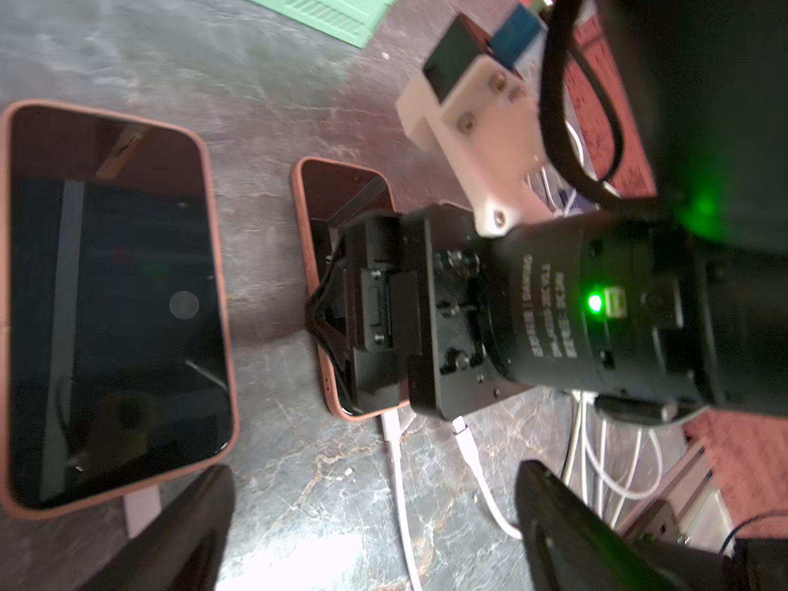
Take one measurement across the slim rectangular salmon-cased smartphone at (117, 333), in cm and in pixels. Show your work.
Physical span ≈ 15.1 cm
Edge pixels: (117, 114), (117, 495)
Apparent span = 495 - 114 = 381 px
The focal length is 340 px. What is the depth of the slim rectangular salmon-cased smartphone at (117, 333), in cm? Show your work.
Distance from the camera = focal length · physical span / apparent span = 340 · 15.1 / 381 = 13.5 cm
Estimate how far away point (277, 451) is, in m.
0.165
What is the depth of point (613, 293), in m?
0.089
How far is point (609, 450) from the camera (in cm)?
34.3
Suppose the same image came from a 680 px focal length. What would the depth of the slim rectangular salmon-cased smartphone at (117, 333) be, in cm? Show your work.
Distance from the camera = focal length · physical span / apparent span = 680 · 15.1 / 381 = 27.0 cm
